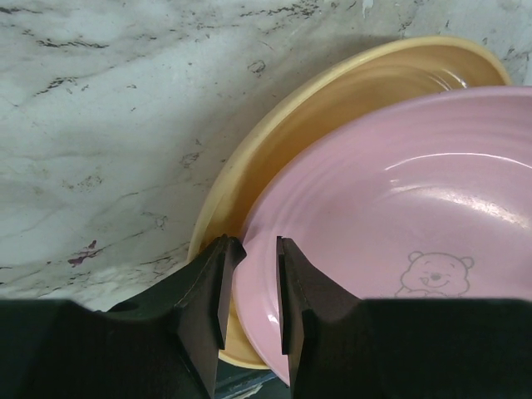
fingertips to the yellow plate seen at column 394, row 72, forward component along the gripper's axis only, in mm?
Around 51 millimetres to go.
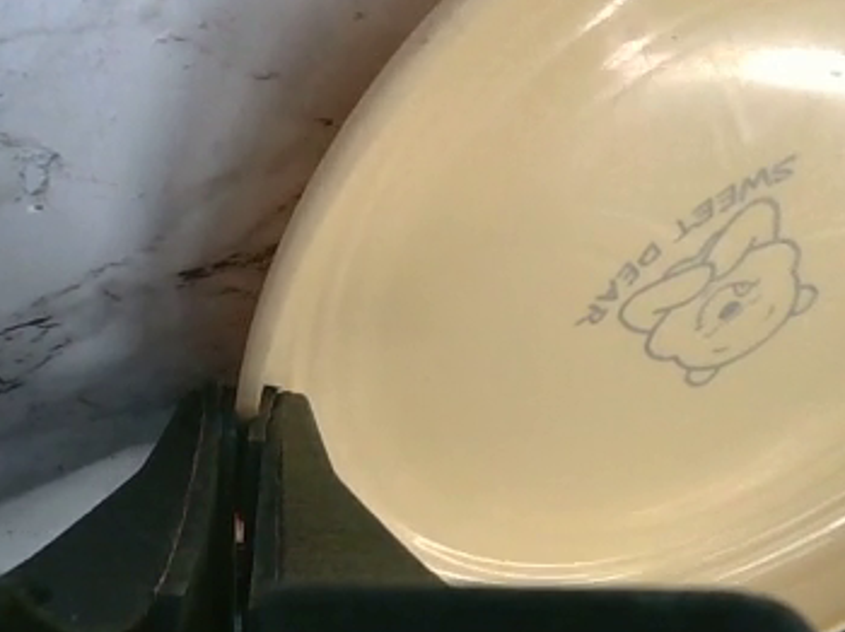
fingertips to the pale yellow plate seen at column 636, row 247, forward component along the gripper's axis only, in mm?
Around 32 millimetres to go.
